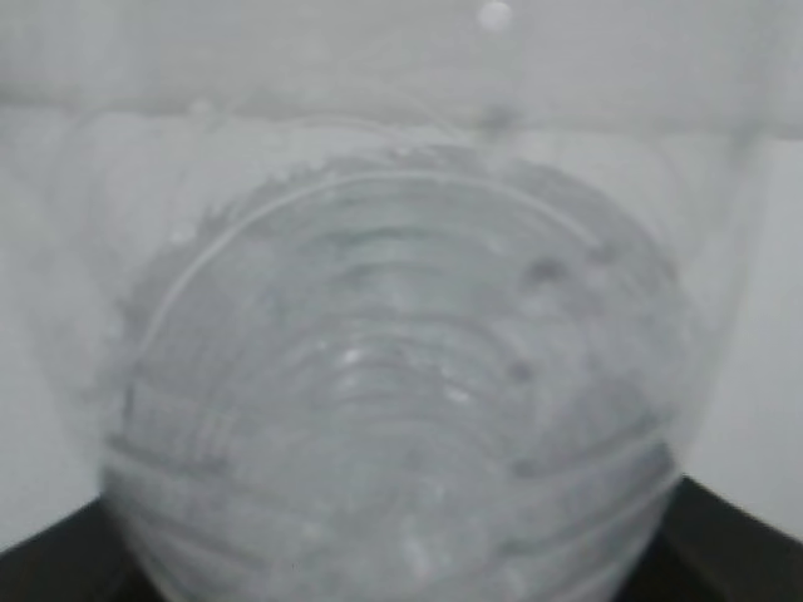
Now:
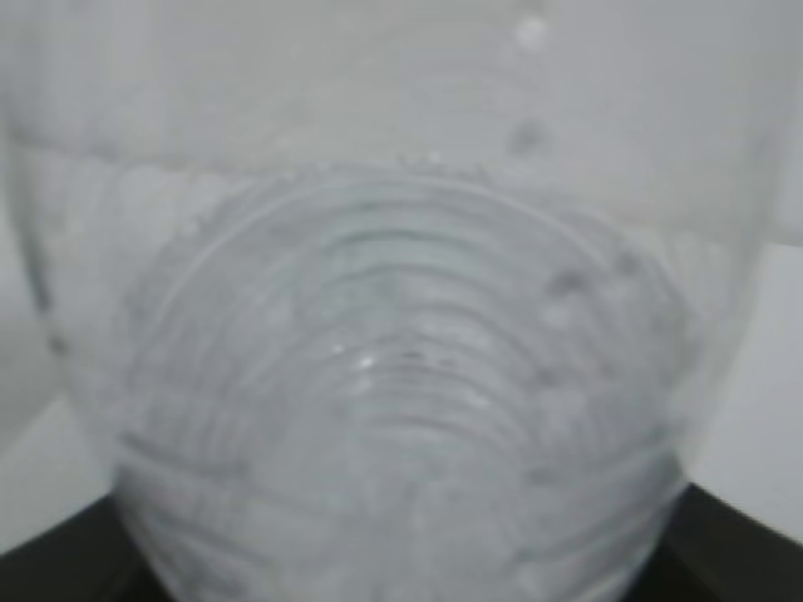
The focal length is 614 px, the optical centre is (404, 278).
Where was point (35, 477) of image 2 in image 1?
[7, 438]
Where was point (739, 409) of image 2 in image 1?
out of view
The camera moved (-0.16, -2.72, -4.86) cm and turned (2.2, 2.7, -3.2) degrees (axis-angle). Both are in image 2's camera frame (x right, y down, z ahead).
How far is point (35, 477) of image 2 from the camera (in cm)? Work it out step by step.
Same point in image 1: (7, 438)
Lens distortion: small
Corrected for the turn = (7, 438) rotated by (-2.2, -2.7, 3.2) degrees = (-49, 445)
Parallax in x = -49 - 35 = -84 px
Pixels from centre = -49 - 404 = -453 px
Depth = (focal length × move right - pixels from centre × move ahead) / parallax = (614 × (-0.16) - (-453) × (-4.86)) / (-84) = (-98.24 - 2201.58) / (-84) = -2299.82 / (-84) = 27.4 cm
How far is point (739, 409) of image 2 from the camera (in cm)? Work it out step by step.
Same point in image 1: out of view, so can't triangulate
Depth by eye ≈ 29.1 cm
